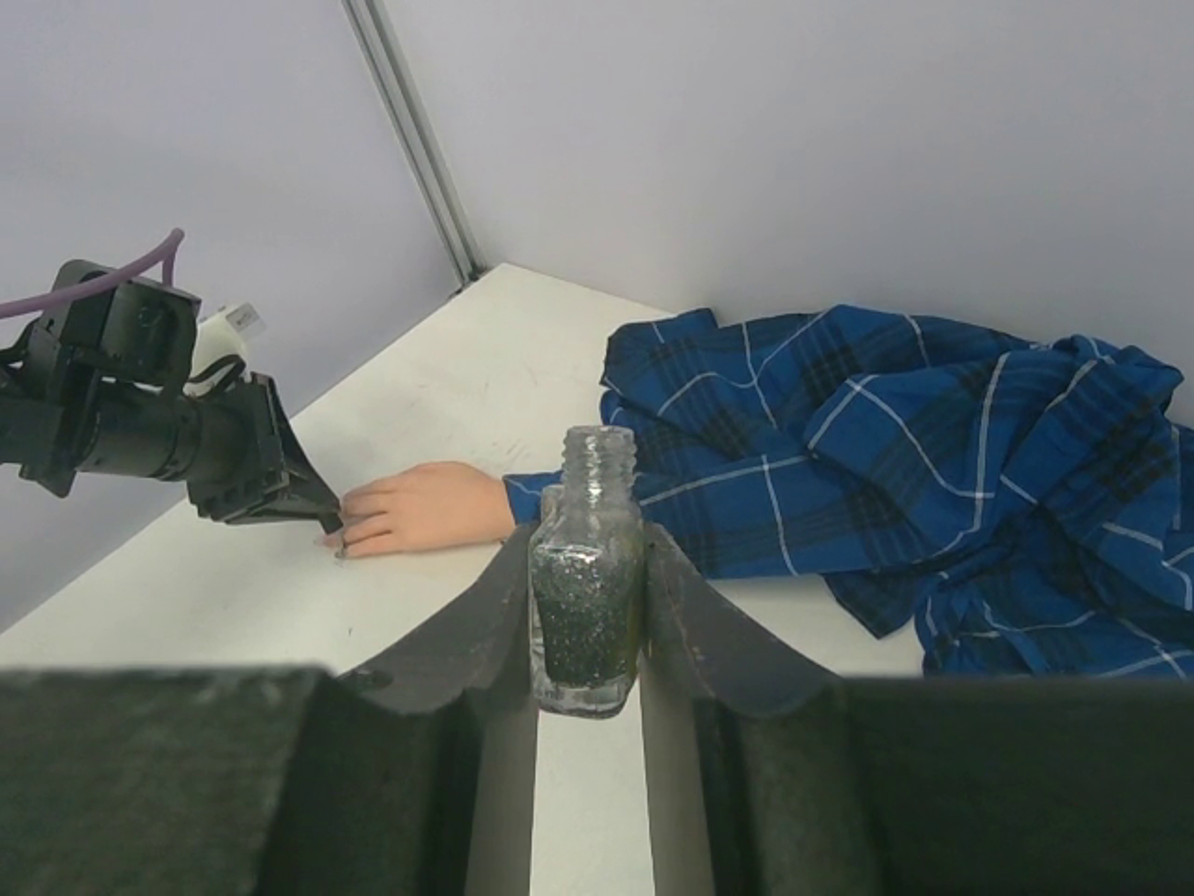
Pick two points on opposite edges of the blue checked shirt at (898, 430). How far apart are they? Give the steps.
Physical size: about 20.4 cm
Edges: (896, 627), (900, 315)
Size in the image = sqrt((900 - 896)^2 + (627 - 315)^2) = 312 px
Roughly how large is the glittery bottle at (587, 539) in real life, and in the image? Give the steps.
Physical size: about 4.6 cm
Edges: (587, 428), (587, 715)
Size in the image = 715 - 428 = 287 px
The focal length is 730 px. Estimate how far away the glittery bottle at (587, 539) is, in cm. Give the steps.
Distance from the camera = focal length * physical size / size in the image = 730 * 4.6 / 287 = 11.7 cm
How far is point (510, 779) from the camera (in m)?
0.092
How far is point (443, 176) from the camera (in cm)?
85.0
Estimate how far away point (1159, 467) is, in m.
0.379
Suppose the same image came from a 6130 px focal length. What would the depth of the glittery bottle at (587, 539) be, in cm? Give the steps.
Distance from the camera = focal length * physical size / size in the image = 6130 * 4.6 / 287 = 98.3 cm
